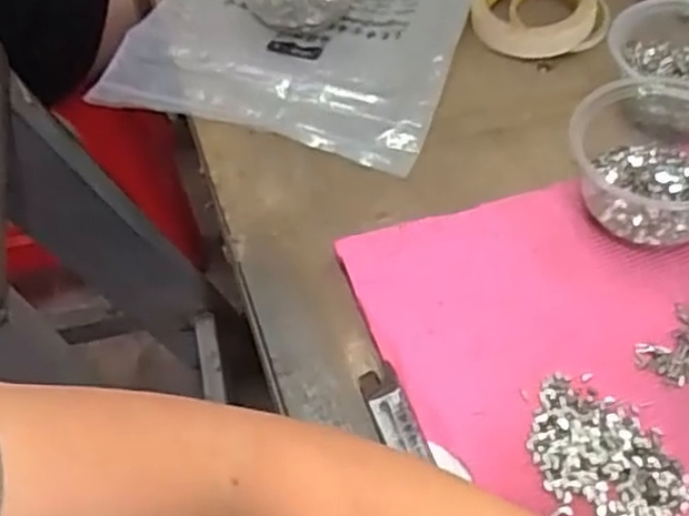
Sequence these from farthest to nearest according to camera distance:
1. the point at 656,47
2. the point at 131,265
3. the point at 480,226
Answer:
the point at 131,265
the point at 656,47
the point at 480,226

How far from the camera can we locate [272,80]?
603 millimetres

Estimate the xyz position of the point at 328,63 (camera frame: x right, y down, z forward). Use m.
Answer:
(-0.009, -0.144, 0.618)

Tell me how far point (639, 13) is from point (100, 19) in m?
0.629

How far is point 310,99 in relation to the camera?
1.963 ft

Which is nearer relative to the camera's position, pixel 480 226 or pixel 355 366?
pixel 355 366

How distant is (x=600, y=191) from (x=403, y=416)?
19.1cm

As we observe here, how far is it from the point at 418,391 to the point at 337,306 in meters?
0.082

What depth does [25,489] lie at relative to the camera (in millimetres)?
267

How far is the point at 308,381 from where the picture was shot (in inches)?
18.08

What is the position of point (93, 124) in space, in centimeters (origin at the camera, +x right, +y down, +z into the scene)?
(-32.0, -17.3, 113.6)

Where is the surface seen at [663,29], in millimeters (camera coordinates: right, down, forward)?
(235, -169, 571)

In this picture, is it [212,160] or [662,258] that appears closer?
[662,258]

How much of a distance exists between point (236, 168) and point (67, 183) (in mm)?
366

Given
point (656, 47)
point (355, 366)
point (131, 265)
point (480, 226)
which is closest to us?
point (355, 366)

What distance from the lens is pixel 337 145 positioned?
56.5cm

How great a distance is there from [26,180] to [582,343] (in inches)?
24.05

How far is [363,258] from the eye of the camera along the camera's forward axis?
490 mm

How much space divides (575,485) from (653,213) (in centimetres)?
17.8

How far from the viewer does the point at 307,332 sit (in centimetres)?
48.7

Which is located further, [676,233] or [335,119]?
[335,119]

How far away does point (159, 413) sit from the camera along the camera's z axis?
1.044 ft

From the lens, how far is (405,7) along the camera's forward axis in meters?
0.645
